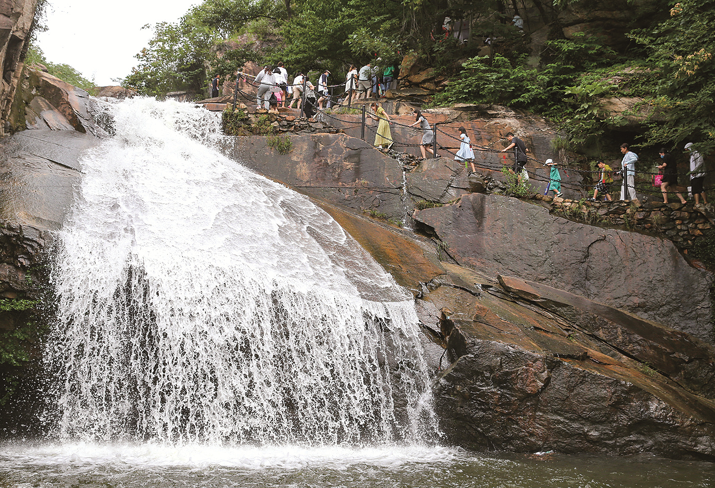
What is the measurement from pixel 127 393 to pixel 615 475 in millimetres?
6854

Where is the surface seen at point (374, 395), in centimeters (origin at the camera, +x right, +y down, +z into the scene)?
(28, 246, 757)

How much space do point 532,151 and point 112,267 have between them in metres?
14.2

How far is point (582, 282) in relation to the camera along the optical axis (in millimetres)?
10792

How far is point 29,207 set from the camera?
7442 millimetres

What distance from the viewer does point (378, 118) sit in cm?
1478

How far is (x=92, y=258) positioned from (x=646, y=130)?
1678 cm

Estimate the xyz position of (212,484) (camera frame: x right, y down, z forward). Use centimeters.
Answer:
(-157, 260, 502)

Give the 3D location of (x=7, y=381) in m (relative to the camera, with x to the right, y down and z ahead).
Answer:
(-5.09, 2.00, 6.75)

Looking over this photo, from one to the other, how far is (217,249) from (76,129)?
271 inches

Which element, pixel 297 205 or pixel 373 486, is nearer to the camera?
pixel 373 486

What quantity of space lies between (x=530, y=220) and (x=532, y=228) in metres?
0.21

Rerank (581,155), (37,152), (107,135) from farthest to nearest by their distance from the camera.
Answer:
(581,155) → (107,135) → (37,152)

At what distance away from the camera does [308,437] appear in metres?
7.09

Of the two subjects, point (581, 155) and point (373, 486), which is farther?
point (581, 155)

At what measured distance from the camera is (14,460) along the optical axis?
18.5 feet

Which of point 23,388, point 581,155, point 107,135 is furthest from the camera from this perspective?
point 581,155

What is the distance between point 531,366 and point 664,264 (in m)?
5.91

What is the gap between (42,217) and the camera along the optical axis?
7384 millimetres

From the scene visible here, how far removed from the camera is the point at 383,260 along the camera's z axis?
9641 millimetres

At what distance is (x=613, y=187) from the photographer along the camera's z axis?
15.5 metres

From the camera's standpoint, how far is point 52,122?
1160 centimetres
